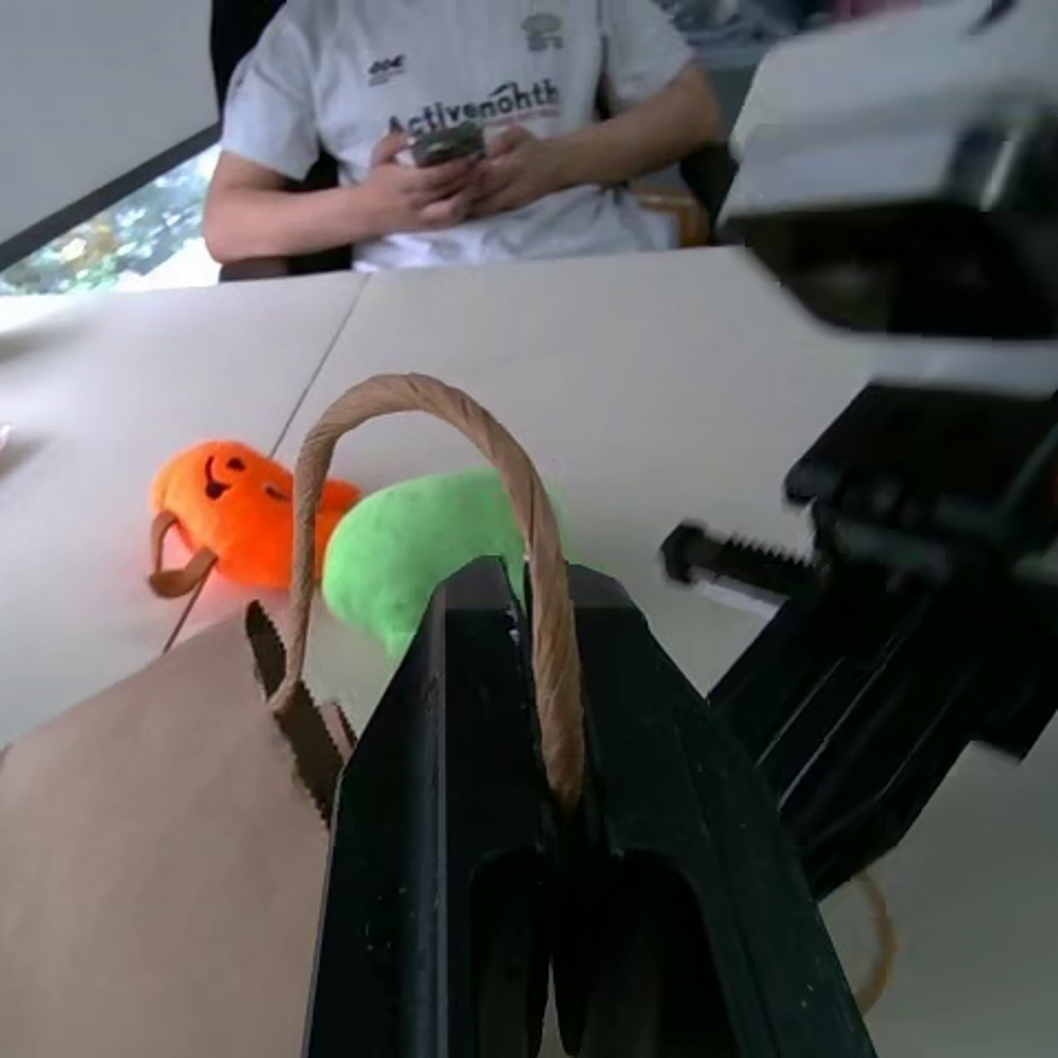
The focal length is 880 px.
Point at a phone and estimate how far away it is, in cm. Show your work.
Location: (444, 144)
Endpoints: (411, 151), (484, 137)
Size in the image = √((484 − 411)² + (151 − 137)²) = 74 px
Physical size ≈ 7.5 cm
Distance = focal length × physical size ÷ size in the image = 880 × 7.5 ÷ 74 = 89.2 cm
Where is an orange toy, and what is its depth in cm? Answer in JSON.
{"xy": [219, 494], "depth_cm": 36.6}
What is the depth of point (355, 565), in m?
0.315
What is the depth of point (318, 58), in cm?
100.3
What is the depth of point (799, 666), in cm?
15.1
